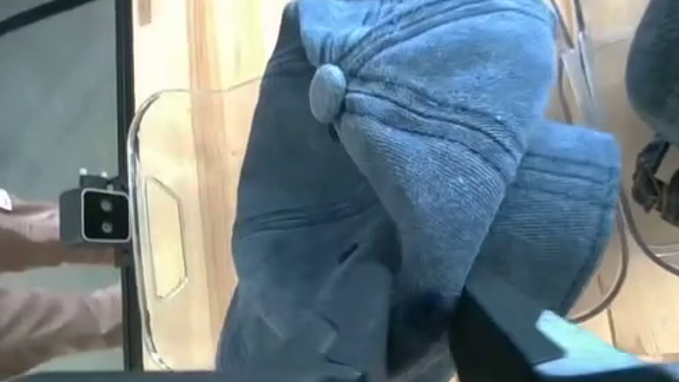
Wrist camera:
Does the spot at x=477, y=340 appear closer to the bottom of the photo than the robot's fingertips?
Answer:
Yes.
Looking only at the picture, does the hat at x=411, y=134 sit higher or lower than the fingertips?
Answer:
Higher.
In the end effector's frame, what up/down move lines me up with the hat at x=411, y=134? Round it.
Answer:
Up: 3 cm.
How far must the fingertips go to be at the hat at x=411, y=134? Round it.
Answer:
4 cm.
